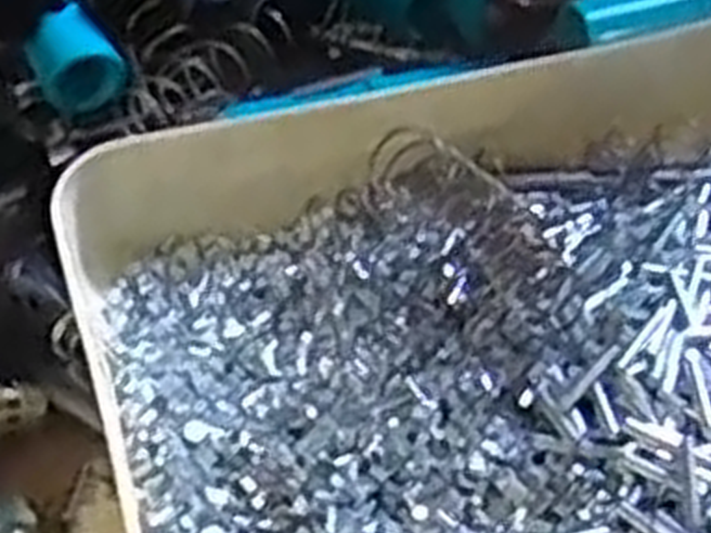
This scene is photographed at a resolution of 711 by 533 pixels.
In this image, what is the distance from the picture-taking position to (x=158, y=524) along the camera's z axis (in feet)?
1.298

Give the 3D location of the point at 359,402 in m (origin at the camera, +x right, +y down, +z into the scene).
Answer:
(0.002, 0.046, 0.433)

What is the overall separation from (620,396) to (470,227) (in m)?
0.098

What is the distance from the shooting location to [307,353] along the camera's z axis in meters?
0.452

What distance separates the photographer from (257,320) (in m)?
0.465

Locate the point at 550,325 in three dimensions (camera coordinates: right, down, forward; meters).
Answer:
(0.066, 0.020, 0.428)

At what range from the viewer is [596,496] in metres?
0.386

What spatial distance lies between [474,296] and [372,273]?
4.2 cm

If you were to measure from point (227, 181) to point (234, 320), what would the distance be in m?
0.056

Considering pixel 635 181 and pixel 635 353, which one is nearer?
pixel 635 353

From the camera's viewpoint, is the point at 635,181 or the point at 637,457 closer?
the point at 637,457

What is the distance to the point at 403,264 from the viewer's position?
0.473m

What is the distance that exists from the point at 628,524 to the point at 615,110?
0.647 ft

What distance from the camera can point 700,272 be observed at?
0.451m

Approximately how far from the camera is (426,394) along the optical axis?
16.75 inches

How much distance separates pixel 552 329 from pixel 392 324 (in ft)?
0.197

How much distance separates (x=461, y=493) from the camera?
0.394 meters

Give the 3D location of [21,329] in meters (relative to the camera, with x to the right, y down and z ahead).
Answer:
(-0.118, 0.024, 0.486)

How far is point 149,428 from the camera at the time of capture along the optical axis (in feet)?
1.390

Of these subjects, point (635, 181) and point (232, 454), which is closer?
point (232, 454)

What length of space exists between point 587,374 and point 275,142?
15.1 cm
